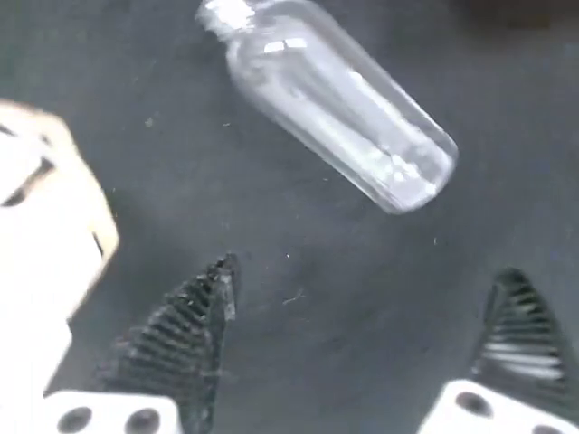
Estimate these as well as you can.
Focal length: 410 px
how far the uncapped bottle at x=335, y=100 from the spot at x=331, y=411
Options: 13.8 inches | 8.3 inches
8.3 inches
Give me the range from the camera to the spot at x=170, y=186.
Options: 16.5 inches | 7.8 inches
7.8 inches
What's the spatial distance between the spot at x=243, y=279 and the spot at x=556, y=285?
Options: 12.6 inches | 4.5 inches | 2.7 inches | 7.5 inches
7.5 inches
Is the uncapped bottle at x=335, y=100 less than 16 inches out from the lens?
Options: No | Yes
Yes
